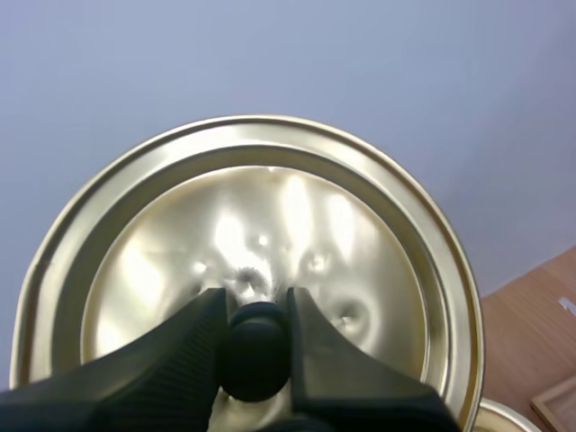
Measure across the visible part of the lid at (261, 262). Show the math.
Physical span ~ 17.4 cm
Opposite edges: (44, 241), (473, 283)
Apparent span = sqrt((473 - 44)**2 + (283 - 241)**2) = 431 px
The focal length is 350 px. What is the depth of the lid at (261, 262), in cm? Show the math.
Distance = focal length * physical span / apparent span = 350 * 17.4 / 431 = 14.1 cm
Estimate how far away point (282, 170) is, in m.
0.158
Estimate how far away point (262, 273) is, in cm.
14.8
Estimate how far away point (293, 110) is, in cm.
29.1
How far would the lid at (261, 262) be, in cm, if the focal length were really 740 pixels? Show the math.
Distance = focal length * physical span / apparent span = 740 * 17.4 / 431 = 29.9 cm
